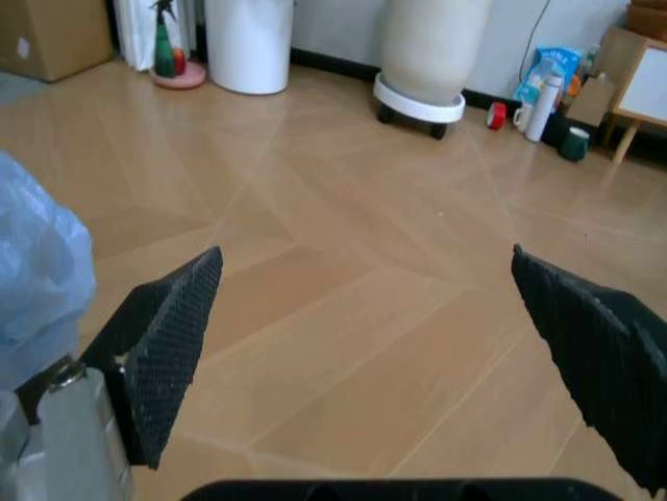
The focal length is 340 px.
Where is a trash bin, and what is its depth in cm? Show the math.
Pixel: (248, 31)
Opposite edges: (207, 46), (290, 46)
Size in pixels = 290 - 207 = 83 px
Real size: about 33.7 cm
Distance from the camera = focal length * real size / size in pixels = 340 * 33.7 / 83 = 138.0 cm
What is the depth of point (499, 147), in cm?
144.3
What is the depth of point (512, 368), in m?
0.660
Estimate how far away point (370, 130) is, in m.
1.347
